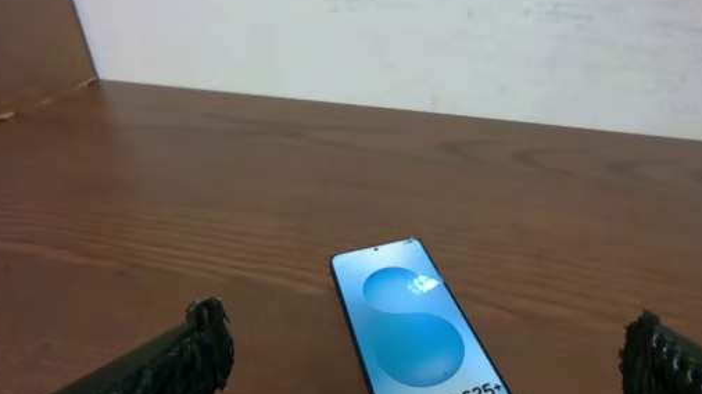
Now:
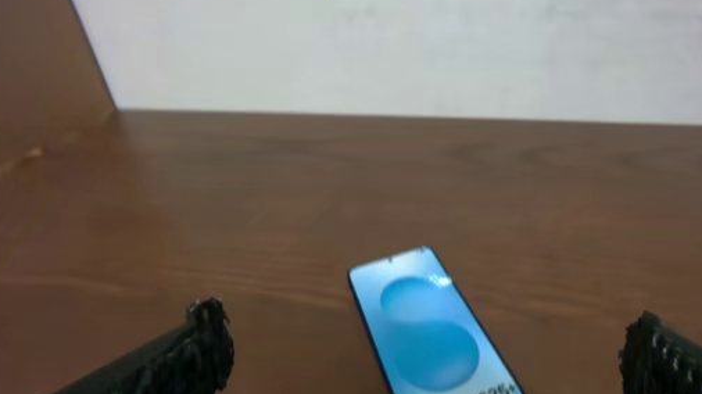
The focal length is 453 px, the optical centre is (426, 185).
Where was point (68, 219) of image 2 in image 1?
[35, 186]
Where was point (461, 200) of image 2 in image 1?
[452, 194]
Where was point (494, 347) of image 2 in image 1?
[481, 345]
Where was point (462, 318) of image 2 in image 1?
[448, 313]
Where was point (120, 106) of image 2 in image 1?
[101, 75]
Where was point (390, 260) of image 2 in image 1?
[376, 249]
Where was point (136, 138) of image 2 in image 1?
[117, 109]
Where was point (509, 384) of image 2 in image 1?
[495, 384]
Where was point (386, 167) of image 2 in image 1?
[376, 156]
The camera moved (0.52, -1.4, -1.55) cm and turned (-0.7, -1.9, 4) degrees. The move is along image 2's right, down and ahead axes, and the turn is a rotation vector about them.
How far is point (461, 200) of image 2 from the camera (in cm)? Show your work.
Match in image 1: (452, 194)
Lens distortion: small
Corrected for the turn = (452, 194) rotated by (0.7, 1.9, -4) degrees = (467, 186)
Parallax in y = 186 - 200 = -14 px
Pixels from centre = 186 - 185 = 1 px
Depth = (focal length · move down - pixels from centre · move ahead) / parallax = (453 · (-1.4) - 1 · (-1.55)) / (-14) = (-634.2 - (-1.55)) / (-14) = -632.65 / (-14) = 45.2 cm
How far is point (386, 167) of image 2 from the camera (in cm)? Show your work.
Match in image 1: (376, 156)
Lens distortion: small
Corrected for the turn = (376, 156) rotated by (0.7, 1.9, -4) degrees = (389, 154)
Parallax in y = 154 - 167 = -13 px
Pixels from centre = 154 - 185 = -31 px
Depth = (focal length · move down - pixels from centre · move ahead) / parallax = (453 · (-1.4) - (-31) · (-1.55)) / (-13) = (-634.2 - 48.05) / (-13) = -682.25 / (-13) = 52.5 cm
